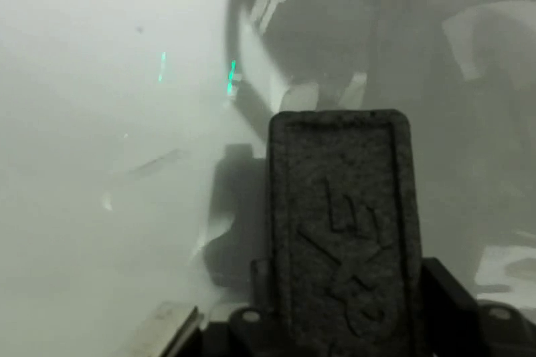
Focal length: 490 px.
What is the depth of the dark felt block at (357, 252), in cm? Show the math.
Physical span ≈ 4.7 cm
Endpoints: (274, 261), (420, 246)
Apparent span = √((420 - 274)² + (261 - 246)²) = 147 px
Distance from the camera = focal length × physical span / apparent span = 490 × 4.7 / 147 = 15.7 cm
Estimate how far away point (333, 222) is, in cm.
15.9
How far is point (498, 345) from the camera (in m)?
0.105
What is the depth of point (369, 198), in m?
0.163
